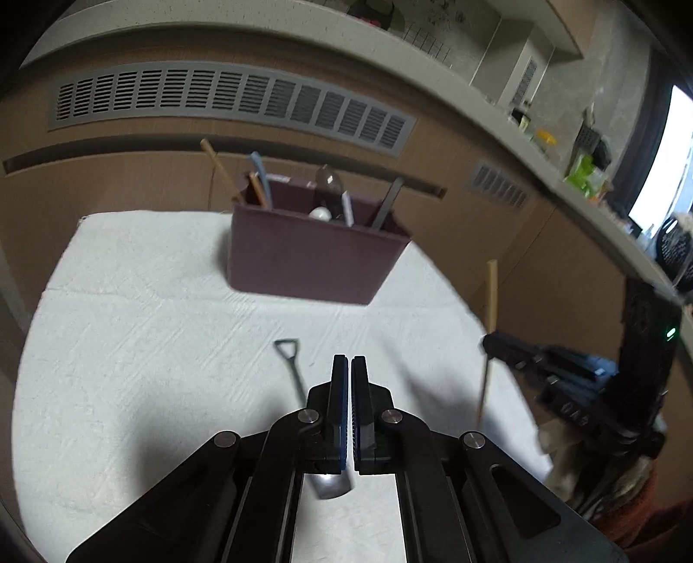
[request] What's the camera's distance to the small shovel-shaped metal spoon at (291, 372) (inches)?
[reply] 9.1 inches.
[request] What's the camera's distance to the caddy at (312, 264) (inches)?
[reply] 10.7 inches.
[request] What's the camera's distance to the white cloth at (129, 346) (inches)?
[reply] 6.9 inches.
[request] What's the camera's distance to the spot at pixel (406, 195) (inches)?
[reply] 19.0 inches.
